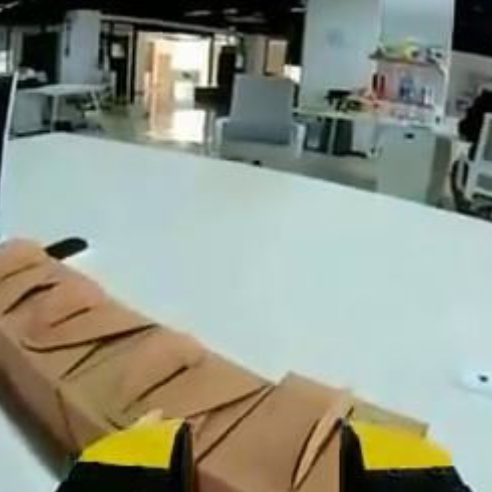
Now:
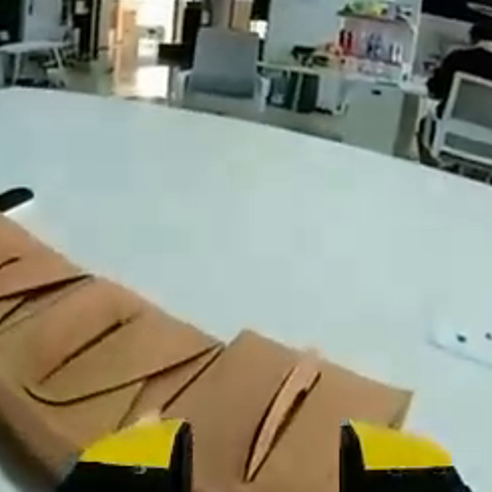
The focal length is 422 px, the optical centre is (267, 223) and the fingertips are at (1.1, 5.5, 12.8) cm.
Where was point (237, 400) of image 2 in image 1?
[285, 427]
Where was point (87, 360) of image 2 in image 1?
[158, 397]
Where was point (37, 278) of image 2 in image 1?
[109, 326]
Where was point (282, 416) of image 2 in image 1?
[322, 440]
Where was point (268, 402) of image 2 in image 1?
[310, 429]
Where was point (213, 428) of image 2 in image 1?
[264, 448]
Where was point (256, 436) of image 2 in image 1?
[300, 455]
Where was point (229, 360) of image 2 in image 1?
[278, 396]
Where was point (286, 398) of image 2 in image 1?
[325, 426]
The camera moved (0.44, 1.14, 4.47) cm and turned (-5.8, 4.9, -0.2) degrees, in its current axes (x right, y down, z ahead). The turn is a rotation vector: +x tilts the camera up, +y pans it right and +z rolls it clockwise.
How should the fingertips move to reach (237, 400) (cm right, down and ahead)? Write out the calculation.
Same point in image 1: (285, 427)
Lens distortion: too large to triangulate
Depth ≈ 17.3 cm
Right of the camera ≈ -1.3 cm
Down from the camera ≈ 7.8 cm
From the fingertips = (right, down, depth) - fingertips = (-1.3, 7.8, 17.3) - (1.1, 5.5, 12.8) = (-2.4, 2.3, 4.5) cm
Would the fingertips close on that exact spot? no
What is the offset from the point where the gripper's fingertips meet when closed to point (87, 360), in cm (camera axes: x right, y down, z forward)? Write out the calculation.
Same point in image 1: (158, 397)
Lens distortion: too large to triangulate
Depth ≈ 17.8 cm
Right of the camera ≈ -8.5 cm
Down from the camera ≈ 6.5 cm
From the fingertips = (right, down, depth) - fingertips = (-8.5, 6.5, 17.8) - (1.1, 5.5, 12.8) = (-9.6, 1.0, 5.0) cm
Would the fingertips close on that exact spot? no
